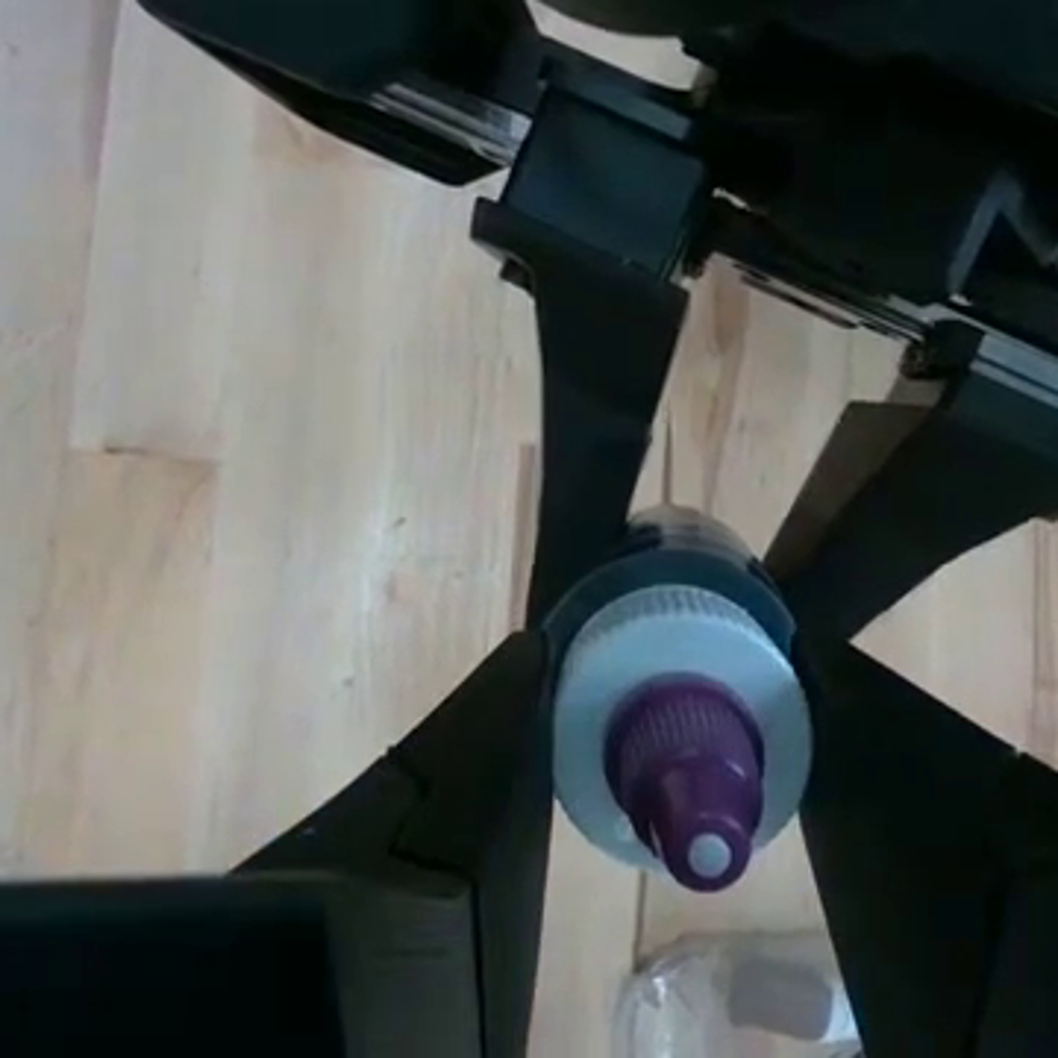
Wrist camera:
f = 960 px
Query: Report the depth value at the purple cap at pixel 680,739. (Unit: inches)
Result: The depth is 3.4 in.
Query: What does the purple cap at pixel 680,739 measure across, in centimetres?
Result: It's about 1.4 cm across.
